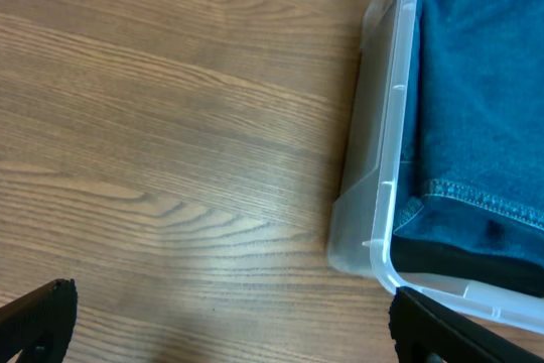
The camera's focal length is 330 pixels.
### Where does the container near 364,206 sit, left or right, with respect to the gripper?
Right.

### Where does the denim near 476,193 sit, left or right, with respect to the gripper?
Right.

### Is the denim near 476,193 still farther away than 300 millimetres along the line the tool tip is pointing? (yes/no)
No.

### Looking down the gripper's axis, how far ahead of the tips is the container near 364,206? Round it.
Roughly 0.16 metres.

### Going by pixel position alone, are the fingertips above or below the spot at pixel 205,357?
Above.

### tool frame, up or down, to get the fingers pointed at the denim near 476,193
Down.

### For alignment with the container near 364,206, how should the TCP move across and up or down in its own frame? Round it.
0.11 metres to the right and 0.06 metres down.

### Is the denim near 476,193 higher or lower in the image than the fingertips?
Higher.

